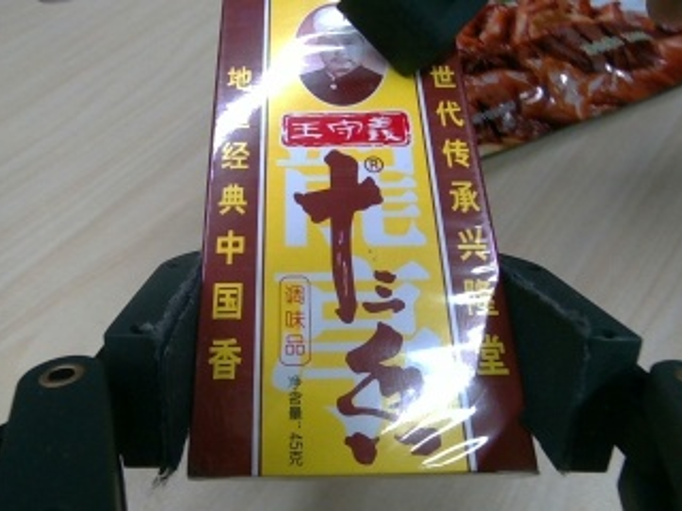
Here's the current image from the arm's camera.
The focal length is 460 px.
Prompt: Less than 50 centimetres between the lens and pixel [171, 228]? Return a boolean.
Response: True

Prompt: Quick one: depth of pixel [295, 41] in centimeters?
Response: Roughly 10.2 centimetres

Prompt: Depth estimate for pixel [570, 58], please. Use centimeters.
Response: Roughly 23.5 centimetres

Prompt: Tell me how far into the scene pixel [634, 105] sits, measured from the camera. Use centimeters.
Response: Roughly 23.0 centimetres

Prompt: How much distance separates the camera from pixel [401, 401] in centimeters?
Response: Roughly 7.4 centimetres

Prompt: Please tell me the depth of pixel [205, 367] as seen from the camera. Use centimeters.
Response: Roughly 7.4 centimetres

